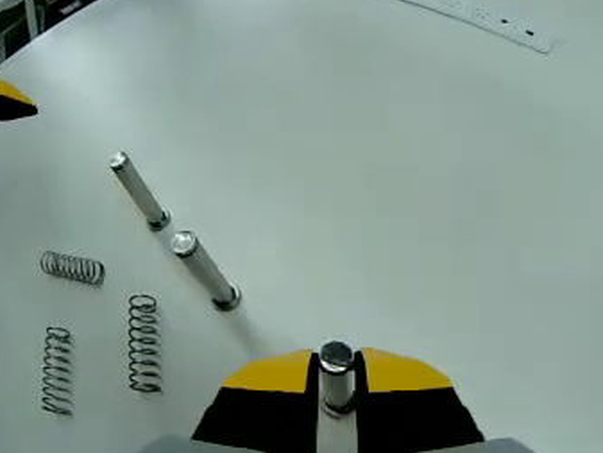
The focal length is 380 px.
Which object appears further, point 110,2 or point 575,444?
point 110,2

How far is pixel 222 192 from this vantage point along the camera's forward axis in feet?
0.802

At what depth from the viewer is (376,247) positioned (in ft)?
0.677

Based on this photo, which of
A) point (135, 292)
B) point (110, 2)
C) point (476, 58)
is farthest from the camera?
point (110, 2)

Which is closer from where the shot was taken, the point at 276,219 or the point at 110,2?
the point at 276,219

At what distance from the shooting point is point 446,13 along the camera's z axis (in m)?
0.349

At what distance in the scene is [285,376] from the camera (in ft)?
0.314

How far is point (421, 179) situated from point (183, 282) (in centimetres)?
15.7

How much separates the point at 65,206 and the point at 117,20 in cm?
38.2

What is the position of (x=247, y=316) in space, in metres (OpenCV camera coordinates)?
(-0.029, 0.048, 0.195)

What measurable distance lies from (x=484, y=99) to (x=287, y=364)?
10.16 inches

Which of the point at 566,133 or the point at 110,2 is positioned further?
the point at 110,2

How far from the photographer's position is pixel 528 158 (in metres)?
0.223

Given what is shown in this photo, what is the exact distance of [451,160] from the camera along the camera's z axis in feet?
0.762

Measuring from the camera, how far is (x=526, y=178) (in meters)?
0.215

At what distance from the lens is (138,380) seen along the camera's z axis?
0.179 metres

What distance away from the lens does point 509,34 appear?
0.314 metres

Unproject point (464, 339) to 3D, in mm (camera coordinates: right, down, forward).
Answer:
(79, 58, 169)

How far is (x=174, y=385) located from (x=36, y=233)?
0.575ft

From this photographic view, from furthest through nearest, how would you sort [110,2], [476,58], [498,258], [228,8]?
[110,2], [228,8], [476,58], [498,258]

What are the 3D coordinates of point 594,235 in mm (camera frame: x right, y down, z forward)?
(179, 12, 182)

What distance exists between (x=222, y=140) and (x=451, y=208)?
0.169m

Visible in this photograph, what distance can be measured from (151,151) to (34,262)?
5.09 inches
